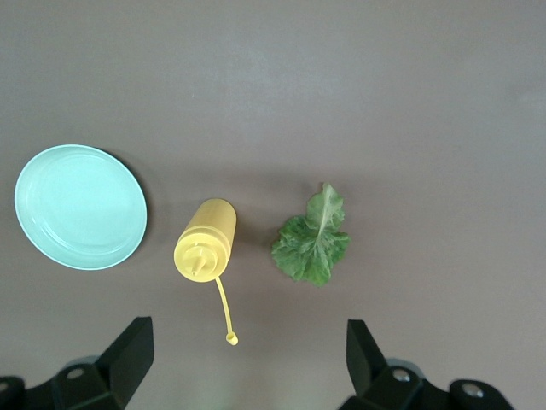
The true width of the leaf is 5.6 inches.
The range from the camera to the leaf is 20.9 inches.
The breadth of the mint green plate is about 7.8 inches.
